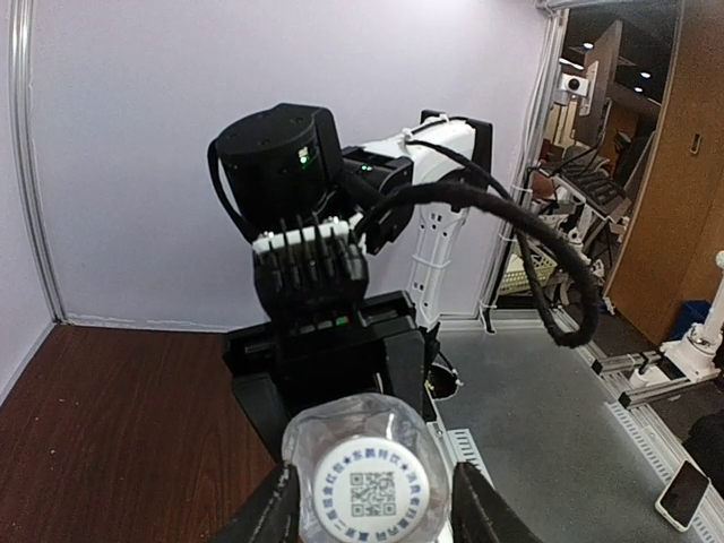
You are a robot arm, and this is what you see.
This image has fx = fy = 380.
Q1. Exercise: find the lateral displacement from the fingertips to the cap at pixel 372,490. Use a full sentence.
A1. The sideways correction needed to align the end effector with the cap at pixel 372,490 is 0.1 centimeters left.

